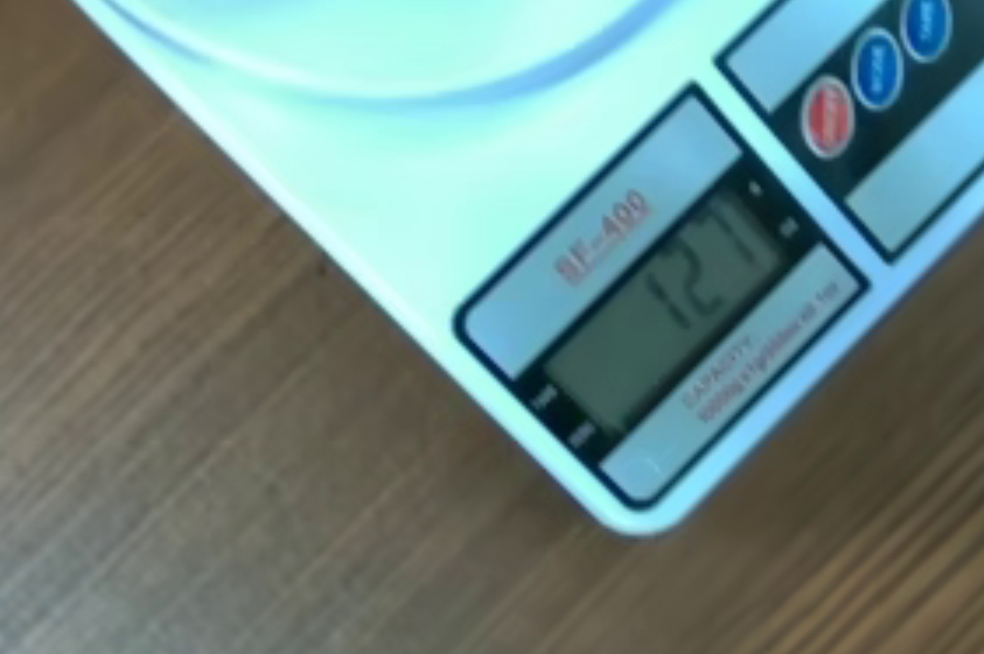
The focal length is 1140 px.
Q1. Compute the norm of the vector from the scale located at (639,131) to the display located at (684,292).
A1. 3.3 cm

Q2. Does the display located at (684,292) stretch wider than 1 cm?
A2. Yep.

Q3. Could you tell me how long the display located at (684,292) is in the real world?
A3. I'd put the display located at (684,292) at 5.1 cm.

